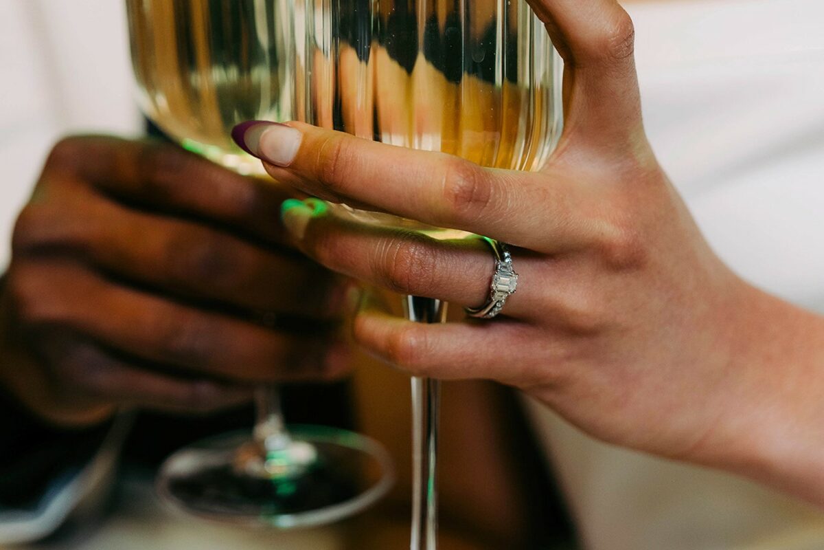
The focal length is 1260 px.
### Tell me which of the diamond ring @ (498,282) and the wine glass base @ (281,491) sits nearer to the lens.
It looks like the diamond ring is nearer.

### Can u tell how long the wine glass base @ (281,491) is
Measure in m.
0.084 m, roughly.

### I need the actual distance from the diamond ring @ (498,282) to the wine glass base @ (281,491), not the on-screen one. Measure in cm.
Straight line: 18.2 cm.

